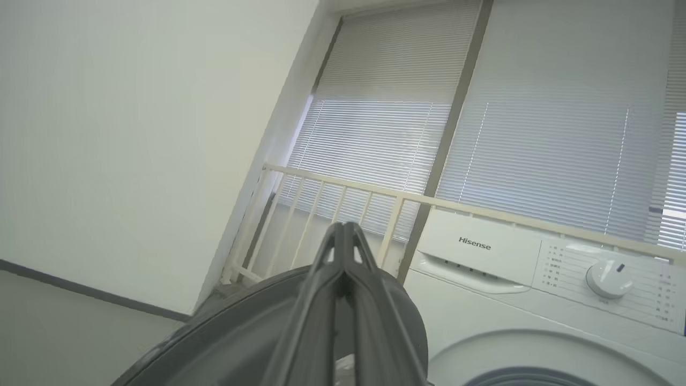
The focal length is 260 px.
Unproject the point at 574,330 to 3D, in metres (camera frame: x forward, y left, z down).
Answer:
(0.402, -0.364, 0.193)

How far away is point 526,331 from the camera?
43.5 centimetres

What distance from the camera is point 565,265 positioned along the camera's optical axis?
42.1 centimetres

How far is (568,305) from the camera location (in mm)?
410

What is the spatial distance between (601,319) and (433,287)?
0.255 m

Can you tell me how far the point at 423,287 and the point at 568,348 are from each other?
0.242m

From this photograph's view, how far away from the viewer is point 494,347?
1.485 ft

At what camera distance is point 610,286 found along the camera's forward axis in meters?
0.380

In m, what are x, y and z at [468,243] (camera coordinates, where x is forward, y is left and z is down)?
(0.507, -0.239, 0.068)

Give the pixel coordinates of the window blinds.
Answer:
(375, 129)

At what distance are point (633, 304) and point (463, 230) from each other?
0.863ft

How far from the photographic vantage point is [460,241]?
514 mm

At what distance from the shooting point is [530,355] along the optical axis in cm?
42.5

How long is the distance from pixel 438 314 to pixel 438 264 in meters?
0.095

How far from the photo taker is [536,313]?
1.409 feet
